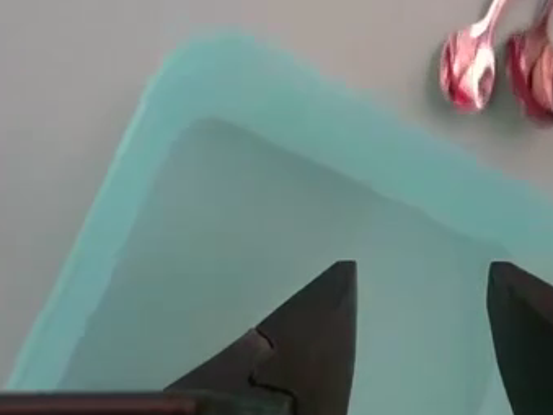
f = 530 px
3D dist the surface at <79, 294> to the pale teal tray at pixel <144, 203> (meters): 0.037
the surface at <413, 356> distance to camera (meters): 0.222
the surface at <79, 294>-to-surface at <457, 177> depth gap (meters): 0.034
farther object (the pale teal tray at pixel <144, 203> | the surface at <317, 342>): pale teal tray at pixel <144, 203>
spatial distance the surface at <198, 268> to the surface at <539, 95> (meters): 0.164
the surface at <413, 356> to the surface at <397, 149> dist (meters): 0.089
point-to-point distance the surface at <457, 177>–the surface at <317, 342> (meters): 0.177
the surface at <397, 149> depth (from camera) (meters): 0.221
